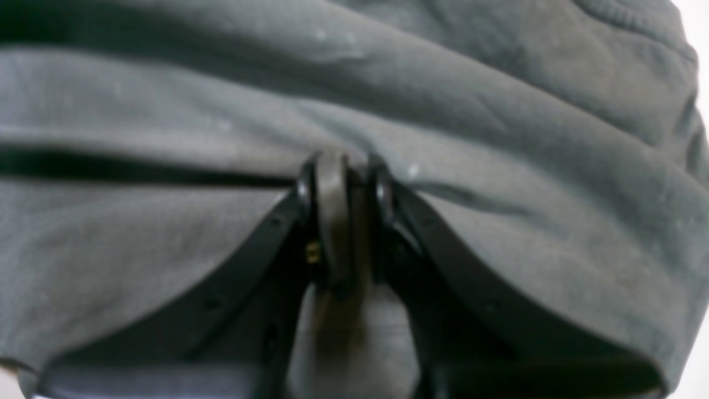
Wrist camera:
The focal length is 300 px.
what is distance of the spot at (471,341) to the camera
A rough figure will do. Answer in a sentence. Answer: In this image, the depth of the spot at (471,341) is roughly 6 cm.
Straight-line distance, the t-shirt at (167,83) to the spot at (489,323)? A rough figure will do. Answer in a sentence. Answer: Going straight from the t-shirt at (167,83) to the spot at (489,323) covers 14 cm.
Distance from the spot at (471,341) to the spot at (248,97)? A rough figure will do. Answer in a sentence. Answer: The real-world distance between the spot at (248,97) and the spot at (471,341) is approximately 11 cm.
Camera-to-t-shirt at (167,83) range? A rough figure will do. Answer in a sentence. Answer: In camera coordinates, the t-shirt at (167,83) has a depth of 12 cm.
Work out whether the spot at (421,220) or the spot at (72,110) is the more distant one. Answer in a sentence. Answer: When the spot at (421,220) and the spot at (72,110) are compared by camera distance, the farther is the spot at (72,110).
